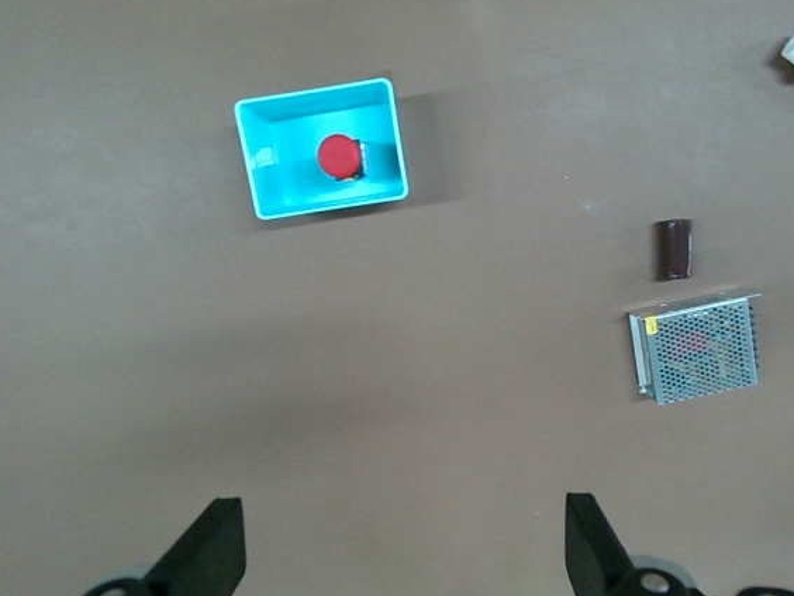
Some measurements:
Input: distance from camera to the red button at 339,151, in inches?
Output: 19.5 in
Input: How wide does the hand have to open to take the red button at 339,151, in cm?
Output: 3.8 cm
